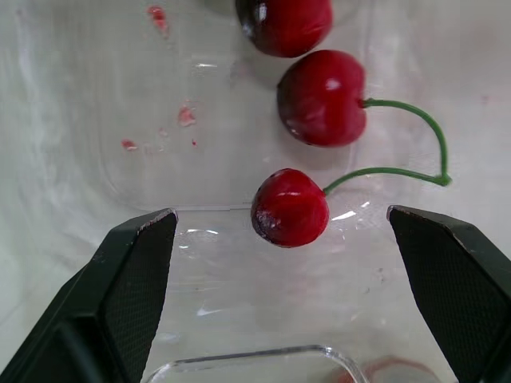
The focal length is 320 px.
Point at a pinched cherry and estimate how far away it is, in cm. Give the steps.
Position in the image: (290, 207)
Edges: (261, 185), (317, 237)
Apparent size = sqrt((317 - 261)**2 + (237 - 185)**2) = 76 px
Actual size ~ 2.6 cm
Depth = focal length * actual size / apparent size = 320 * 2.6 / 76 = 10.9 cm
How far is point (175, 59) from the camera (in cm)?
10.9
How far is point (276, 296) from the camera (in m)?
0.136
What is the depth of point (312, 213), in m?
0.104
